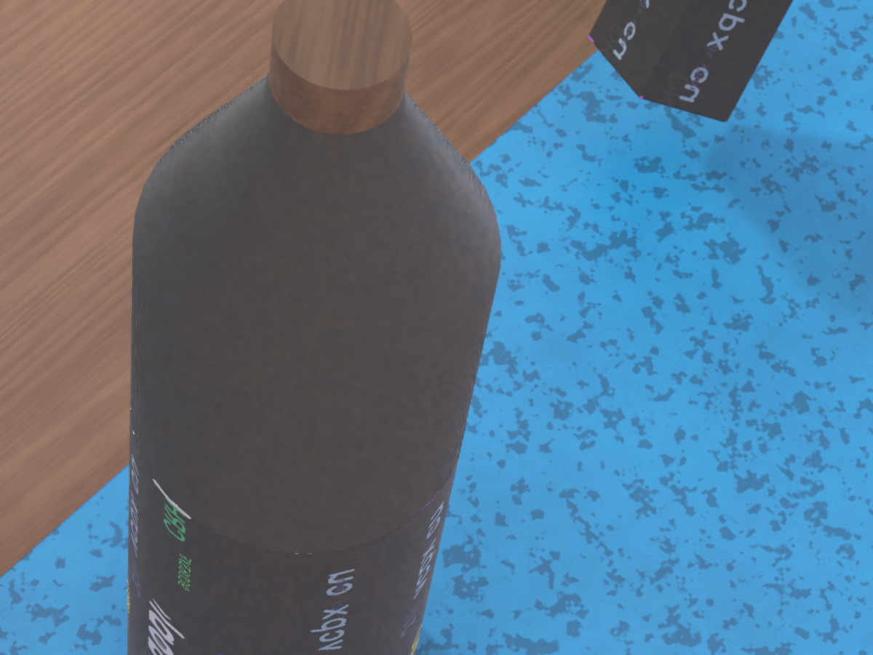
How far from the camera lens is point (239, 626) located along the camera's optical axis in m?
0.723

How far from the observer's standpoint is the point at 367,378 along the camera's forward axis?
0.619 metres

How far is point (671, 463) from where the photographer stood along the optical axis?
0.890 metres

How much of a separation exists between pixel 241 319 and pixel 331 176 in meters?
0.043

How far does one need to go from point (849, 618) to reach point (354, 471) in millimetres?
269

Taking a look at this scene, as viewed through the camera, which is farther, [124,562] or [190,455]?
[124,562]

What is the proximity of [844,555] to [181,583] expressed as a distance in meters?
0.256

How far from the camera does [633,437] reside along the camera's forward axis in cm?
89.4

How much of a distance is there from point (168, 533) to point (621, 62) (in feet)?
0.953

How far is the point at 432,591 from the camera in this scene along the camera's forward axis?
2.809 ft

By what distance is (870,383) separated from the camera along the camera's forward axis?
915 millimetres

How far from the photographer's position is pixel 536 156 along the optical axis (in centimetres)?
95.2

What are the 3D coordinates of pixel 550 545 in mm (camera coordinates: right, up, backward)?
(37, -70, -869)

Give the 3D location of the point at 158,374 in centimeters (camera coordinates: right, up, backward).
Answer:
(-6.7, -1.1, -64.7)

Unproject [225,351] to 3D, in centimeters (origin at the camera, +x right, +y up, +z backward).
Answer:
(-4.8, -0.5, -61.7)

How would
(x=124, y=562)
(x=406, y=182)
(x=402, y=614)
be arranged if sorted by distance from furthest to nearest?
1. (x=124, y=562)
2. (x=402, y=614)
3. (x=406, y=182)

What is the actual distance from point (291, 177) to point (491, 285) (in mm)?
68

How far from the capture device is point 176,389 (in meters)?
0.642

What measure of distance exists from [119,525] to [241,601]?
15.5cm

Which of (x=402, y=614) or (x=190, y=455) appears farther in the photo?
(x=402, y=614)

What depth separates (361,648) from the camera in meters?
0.745

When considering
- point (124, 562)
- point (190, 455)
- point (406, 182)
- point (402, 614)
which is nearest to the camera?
point (406, 182)
